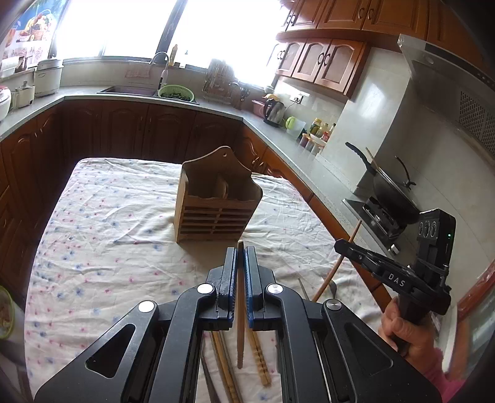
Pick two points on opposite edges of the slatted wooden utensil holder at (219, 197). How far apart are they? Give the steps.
True size ~ 18.3 cm
Edges: (215, 149), (219, 239)
Size in pixels = sqrt((219 - 215)**2 + (239 - 149)**2) = 90 px
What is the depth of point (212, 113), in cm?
129.1
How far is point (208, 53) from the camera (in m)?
1.517
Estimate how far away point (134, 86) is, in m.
1.347
